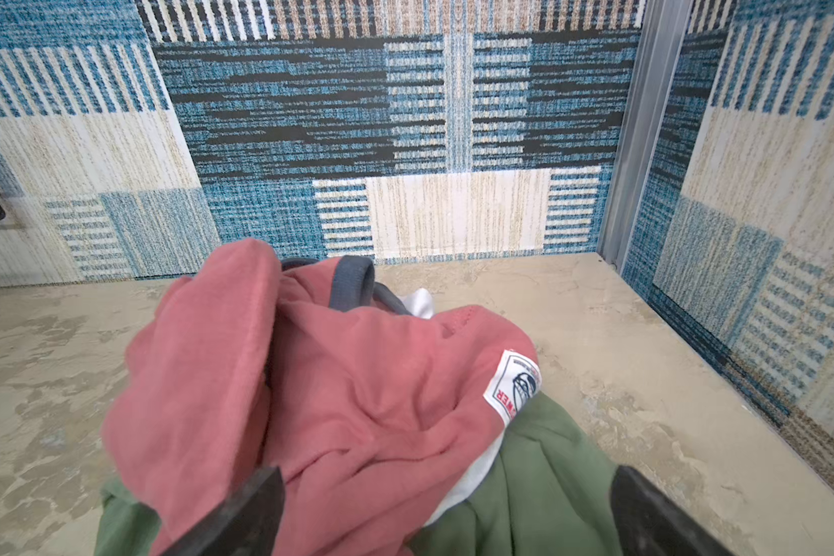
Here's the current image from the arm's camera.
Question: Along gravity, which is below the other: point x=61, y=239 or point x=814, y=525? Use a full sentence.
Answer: The one that's lower is point x=814, y=525.

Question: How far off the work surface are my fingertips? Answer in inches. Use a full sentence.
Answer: The tool tip's height over the work surface is 4.9 inches.

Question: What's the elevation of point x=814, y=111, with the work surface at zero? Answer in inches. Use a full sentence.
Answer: Point x=814, y=111 is 7.3 inches above the work surface.

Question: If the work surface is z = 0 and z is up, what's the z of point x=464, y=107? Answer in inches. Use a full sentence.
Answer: Measured up from the work surface, point x=464, y=107 is at 6.9 inches.

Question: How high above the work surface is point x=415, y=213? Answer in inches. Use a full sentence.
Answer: Point x=415, y=213 is 2.1 inches above the work surface.

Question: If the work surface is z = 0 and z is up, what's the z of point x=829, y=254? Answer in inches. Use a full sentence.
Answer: Point x=829, y=254 is 3.9 inches above the work surface.

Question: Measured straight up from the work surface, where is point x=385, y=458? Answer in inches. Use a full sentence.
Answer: Point x=385, y=458 is 3.7 inches above the work surface.

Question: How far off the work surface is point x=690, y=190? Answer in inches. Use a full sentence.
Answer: Point x=690, y=190 is 4.0 inches above the work surface.

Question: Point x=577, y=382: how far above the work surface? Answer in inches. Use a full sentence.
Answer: Relative to the work surface, the height of point x=577, y=382 is 0.0 inches.

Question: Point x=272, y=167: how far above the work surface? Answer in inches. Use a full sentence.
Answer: Measured up from the work surface, point x=272, y=167 is at 4.7 inches.

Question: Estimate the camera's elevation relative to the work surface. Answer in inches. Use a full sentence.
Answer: The lens's height over the work surface is 8.5 inches.

